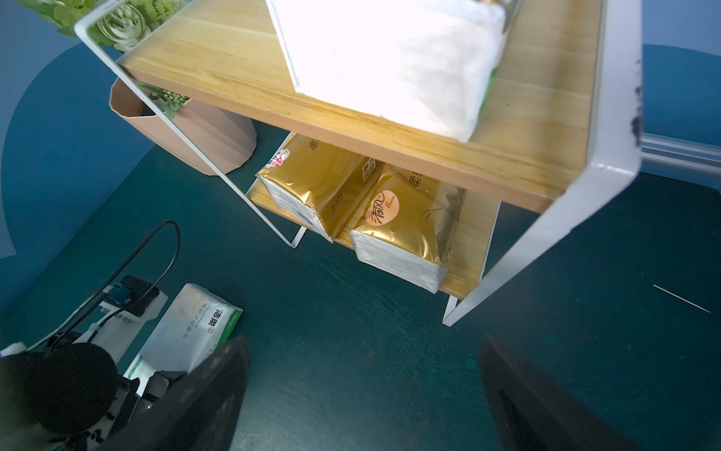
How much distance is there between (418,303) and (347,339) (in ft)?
0.406

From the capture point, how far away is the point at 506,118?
0.388 ft

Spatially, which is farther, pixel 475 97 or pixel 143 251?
pixel 143 251

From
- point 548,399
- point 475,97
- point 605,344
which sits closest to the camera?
point 548,399

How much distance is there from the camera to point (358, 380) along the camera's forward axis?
365 mm

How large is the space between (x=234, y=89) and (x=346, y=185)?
0.402 ft

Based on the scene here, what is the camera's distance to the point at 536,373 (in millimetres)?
73

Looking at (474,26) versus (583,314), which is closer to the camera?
(474,26)

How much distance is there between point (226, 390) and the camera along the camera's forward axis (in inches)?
3.30

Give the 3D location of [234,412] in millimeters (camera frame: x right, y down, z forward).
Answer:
(-44, 65, 88)

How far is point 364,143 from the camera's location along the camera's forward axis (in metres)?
0.124

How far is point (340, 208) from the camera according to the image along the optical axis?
0.837 ft

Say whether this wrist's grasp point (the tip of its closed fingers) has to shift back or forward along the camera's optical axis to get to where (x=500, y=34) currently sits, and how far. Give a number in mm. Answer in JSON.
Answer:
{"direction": "back", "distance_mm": 22}

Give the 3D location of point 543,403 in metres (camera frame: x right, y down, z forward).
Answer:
(0.046, 0.045, 0.064)

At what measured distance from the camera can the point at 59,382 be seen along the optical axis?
0.173m

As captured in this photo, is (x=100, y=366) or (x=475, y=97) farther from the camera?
(x=100, y=366)

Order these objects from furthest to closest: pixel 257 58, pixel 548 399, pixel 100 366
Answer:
pixel 100 366
pixel 257 58
pixel 548 399

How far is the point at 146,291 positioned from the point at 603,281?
2.022 ft

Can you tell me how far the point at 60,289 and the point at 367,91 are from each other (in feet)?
2.331

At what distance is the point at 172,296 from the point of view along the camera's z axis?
452mm

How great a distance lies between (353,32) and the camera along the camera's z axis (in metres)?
0.096

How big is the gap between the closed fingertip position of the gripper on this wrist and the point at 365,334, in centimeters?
32.1

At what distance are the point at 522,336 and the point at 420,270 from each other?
271 mm

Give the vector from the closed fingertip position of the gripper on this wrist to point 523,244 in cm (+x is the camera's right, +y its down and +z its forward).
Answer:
(7.9, -3.7, 2.9)

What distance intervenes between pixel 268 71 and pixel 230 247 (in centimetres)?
40.8

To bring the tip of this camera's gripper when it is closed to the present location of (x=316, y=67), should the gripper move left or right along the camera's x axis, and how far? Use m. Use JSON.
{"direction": "left", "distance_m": 0.020}

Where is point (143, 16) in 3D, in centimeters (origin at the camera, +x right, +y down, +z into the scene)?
(-29.8, -25.3, 34.5)
